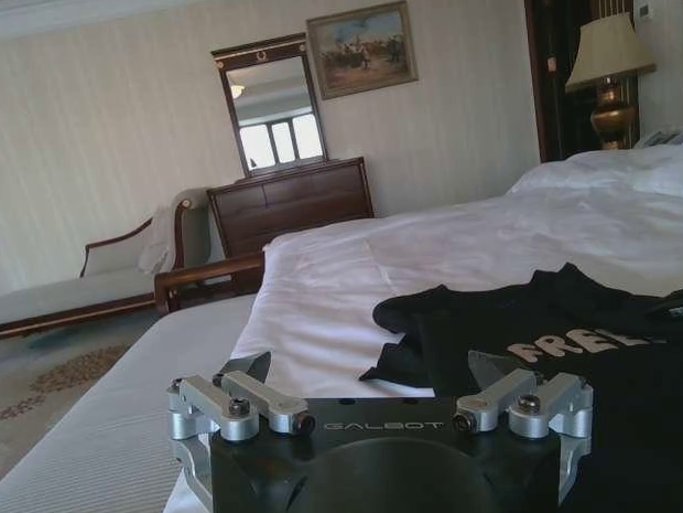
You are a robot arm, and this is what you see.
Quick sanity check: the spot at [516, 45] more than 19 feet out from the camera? No.
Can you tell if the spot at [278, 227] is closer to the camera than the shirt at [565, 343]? No.
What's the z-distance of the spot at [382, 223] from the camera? Around 5.0 feet.
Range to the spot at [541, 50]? Around 11.2 feet.
